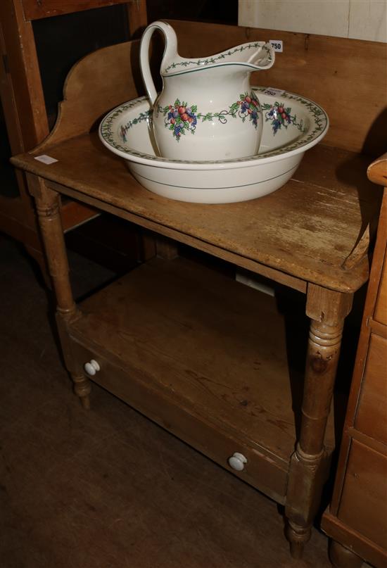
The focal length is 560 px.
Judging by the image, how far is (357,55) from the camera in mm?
1000

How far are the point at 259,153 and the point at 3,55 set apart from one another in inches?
23.0

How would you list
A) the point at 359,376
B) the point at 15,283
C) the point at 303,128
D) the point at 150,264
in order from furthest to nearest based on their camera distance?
the point at 15,283 → the point at 150,264 → the point at 303,128 → the point at 359,376

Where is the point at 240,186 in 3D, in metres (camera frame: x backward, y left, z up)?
(-0.84, -0.07, 0.15)

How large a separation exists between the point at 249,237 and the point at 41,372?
989mm

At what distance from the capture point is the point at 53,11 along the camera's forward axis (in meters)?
1.14

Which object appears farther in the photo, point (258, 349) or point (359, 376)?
point (258, 349)

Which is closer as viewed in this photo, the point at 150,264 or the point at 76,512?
the point at 76,512

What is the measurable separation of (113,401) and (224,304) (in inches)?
16.3

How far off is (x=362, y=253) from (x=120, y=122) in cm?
51

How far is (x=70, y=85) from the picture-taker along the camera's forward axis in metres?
1.14

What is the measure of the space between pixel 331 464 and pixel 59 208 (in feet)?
2.44

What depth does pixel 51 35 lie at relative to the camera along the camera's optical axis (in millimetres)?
1193

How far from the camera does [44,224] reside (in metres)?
1.17

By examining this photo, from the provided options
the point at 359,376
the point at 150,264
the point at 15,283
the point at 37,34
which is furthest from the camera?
the point at 15,283

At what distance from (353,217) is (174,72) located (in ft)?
1.15

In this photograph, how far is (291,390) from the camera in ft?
3.59

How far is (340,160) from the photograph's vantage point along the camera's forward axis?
1.04 m

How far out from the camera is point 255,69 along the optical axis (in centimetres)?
83

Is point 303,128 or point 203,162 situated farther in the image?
point 303,128

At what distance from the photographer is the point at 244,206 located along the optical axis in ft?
2.88

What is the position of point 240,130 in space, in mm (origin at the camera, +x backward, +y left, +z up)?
(-884, -74, 242)

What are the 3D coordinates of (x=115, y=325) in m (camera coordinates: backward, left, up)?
(-1.29, 0.18, -0.10)
